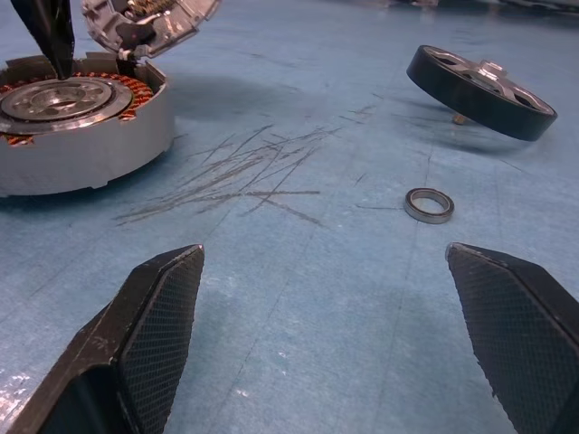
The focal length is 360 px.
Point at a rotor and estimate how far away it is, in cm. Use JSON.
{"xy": [479, 90], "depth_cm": 17.7}
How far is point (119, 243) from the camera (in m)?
0.135
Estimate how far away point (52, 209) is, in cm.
14.9
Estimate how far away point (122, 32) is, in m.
0.185
